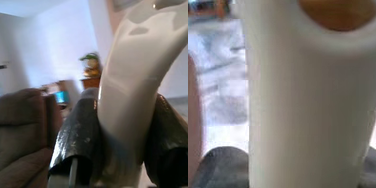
From the viewpoint of this photo, the spot at 304,137 is 6.4 centimetres away.
The z-distance from the camera to the spot at 300,175 is 6.6 centimetres.
The distance between the lens and the spot at 262,185 is 6.8 centimetres.
The depth at the spot at 300,152 is 6.5 centimetres.
From the viewpoint of this photo, the spot at 282,177 is 6.6 centimetres away.
